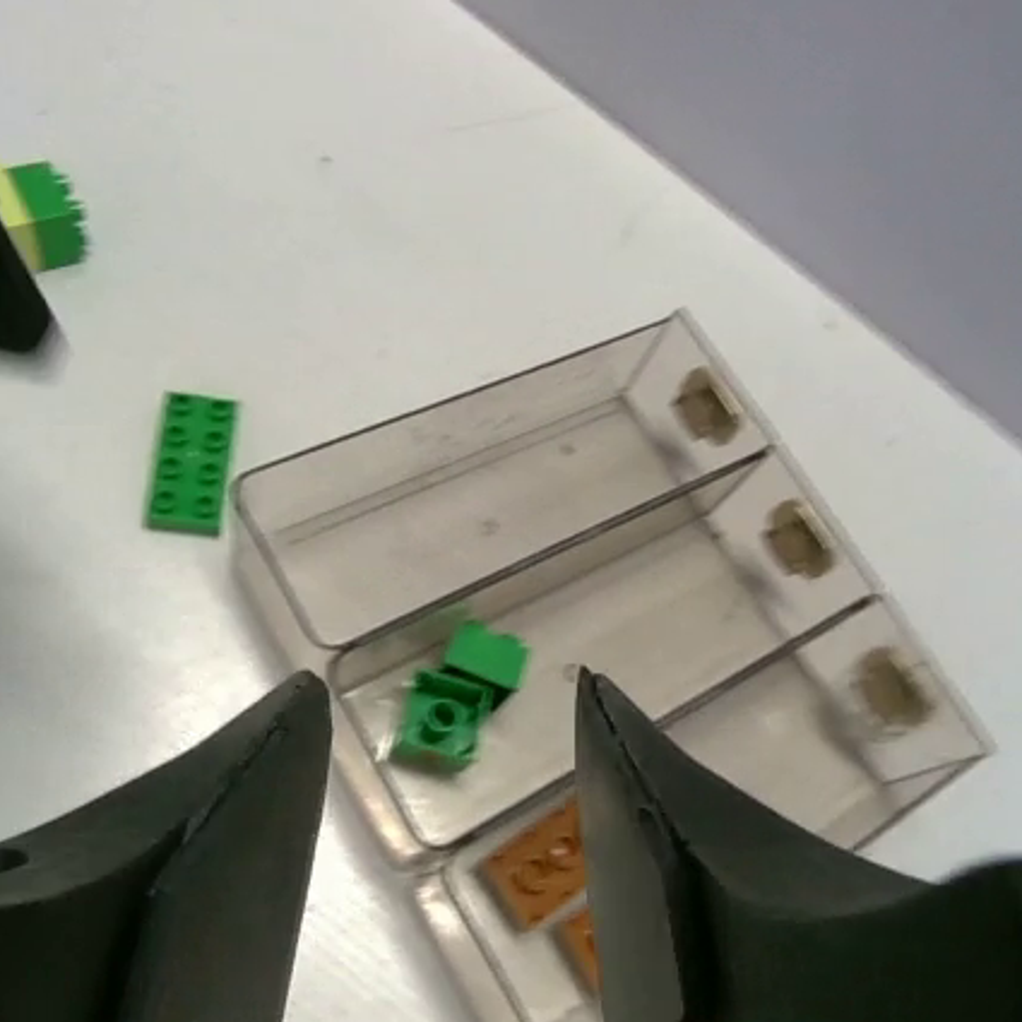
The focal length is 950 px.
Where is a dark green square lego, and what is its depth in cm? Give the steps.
Location: (448, 708)
Endpoints: (429, 764), (455, 679)
Size in pixels = sqrt((455 - 429)^2 + (764 - 679)^2) = 89 px
Real size: about 3.5 cm
Depth = focal length * real size / size in pixels = 950 * 3.5 / 89 = 37.4 cm
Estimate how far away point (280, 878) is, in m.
0.124
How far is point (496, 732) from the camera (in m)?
0.402
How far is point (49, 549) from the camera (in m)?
0.382
